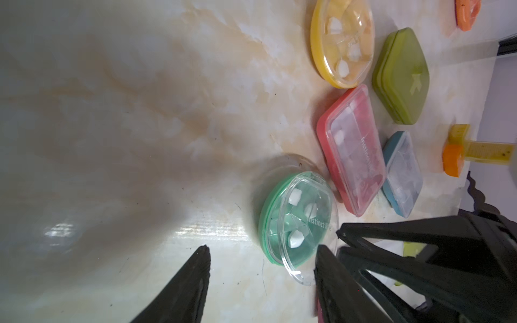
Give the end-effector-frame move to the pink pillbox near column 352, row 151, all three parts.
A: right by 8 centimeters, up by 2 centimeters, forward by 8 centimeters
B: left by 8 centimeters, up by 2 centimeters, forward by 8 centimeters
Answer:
A: right by 8 centimeters, up by 2 centimeters, forward by 8 centimeters
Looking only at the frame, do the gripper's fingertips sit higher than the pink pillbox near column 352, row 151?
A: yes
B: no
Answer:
B: no
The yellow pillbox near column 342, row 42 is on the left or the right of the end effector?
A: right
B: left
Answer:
A: right
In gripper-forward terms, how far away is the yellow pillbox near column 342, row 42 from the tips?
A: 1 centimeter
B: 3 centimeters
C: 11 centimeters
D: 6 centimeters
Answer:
C: 11 centimeters
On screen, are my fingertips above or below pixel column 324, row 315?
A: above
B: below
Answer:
A: above
